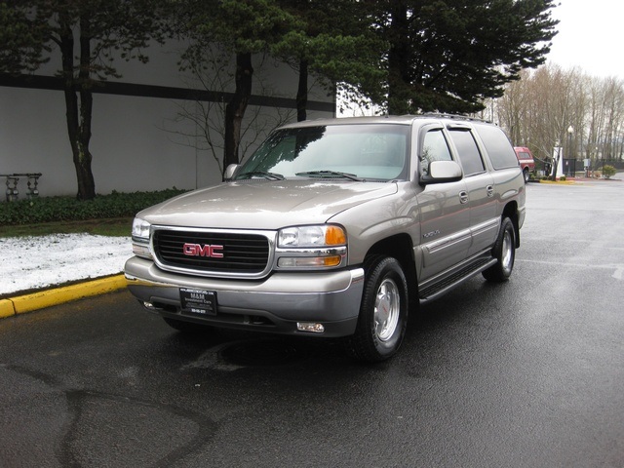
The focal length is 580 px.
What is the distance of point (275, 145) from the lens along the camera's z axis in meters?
6.02

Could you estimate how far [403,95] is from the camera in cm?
1795

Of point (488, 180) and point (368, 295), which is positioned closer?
point (368, 295)

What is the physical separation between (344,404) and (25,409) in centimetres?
209

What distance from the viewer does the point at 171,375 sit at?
4328 millimetres

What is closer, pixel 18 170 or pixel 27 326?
pixel 27 326

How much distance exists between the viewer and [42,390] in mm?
4062

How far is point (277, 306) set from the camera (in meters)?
3.85

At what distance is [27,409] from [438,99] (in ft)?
56.2

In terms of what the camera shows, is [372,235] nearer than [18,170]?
Yes

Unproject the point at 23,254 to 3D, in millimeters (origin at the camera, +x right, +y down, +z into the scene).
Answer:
(-4164, 303, 8328)

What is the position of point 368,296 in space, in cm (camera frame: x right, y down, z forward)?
(41, 46, 420)

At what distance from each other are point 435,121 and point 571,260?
14.9ft

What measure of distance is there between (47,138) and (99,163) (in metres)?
1.46

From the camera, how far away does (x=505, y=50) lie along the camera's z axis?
20.2 metres

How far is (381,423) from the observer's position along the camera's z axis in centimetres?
356

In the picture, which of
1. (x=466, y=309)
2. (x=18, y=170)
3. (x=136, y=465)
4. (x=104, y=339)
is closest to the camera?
(x=136, y=465)

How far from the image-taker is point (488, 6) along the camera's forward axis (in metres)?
18.7

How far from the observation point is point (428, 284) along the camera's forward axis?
5156 millimetres

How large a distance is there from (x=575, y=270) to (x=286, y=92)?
44.0 ft

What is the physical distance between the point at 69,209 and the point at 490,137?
8364 millimetres

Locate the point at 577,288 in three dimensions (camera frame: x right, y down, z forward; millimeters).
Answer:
(3320, 676, 7199)

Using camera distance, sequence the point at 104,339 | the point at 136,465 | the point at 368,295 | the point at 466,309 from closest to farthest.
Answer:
the point at 136,465, the point at 368,295, the point at 104,339, the point at 466,309
